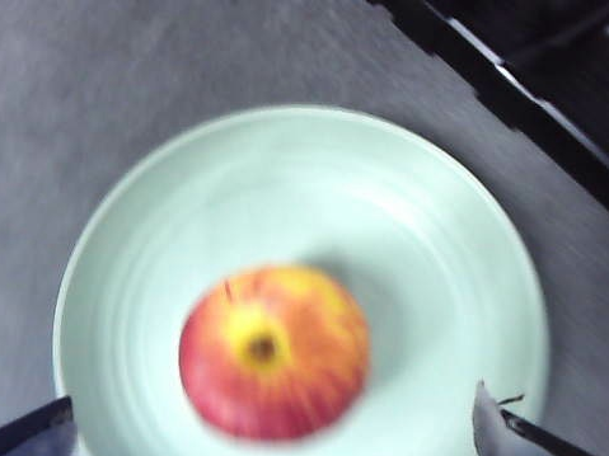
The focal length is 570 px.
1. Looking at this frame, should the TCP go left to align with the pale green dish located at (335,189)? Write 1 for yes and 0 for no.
0
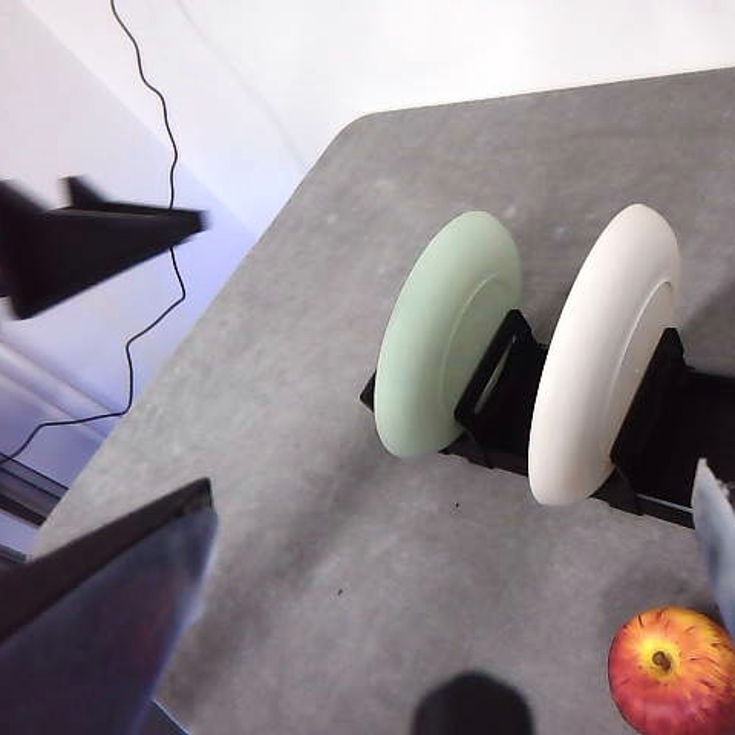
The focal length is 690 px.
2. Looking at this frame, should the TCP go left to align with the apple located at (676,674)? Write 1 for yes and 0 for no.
0
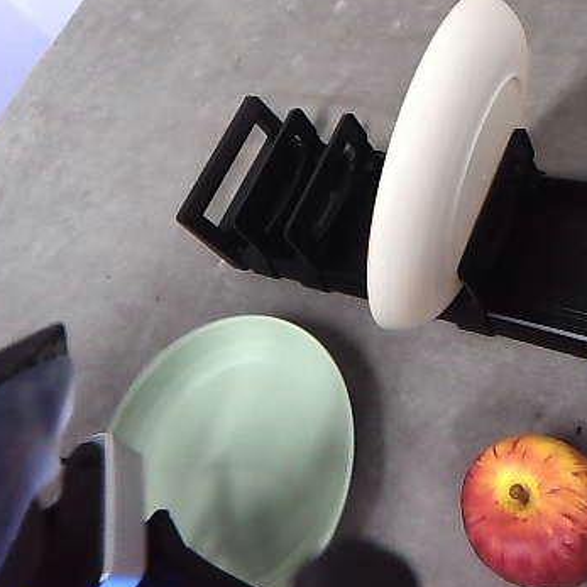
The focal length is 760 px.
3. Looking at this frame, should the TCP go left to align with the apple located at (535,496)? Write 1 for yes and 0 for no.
0
